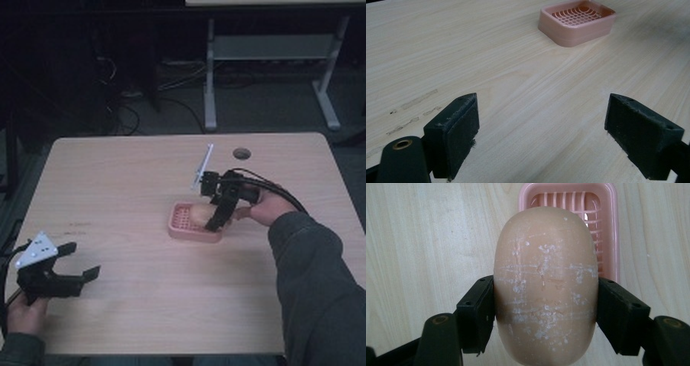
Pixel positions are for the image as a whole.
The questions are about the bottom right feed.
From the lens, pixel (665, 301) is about 6.8 inches away.
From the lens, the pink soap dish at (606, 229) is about 5.6 inches away.
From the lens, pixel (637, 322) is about 2.5 inches away.
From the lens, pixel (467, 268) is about 6.9 inches away.
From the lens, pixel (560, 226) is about 2.9 inches away.
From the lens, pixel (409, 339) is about 7.0 inches away.
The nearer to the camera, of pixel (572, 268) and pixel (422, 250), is pixel (572, 268).
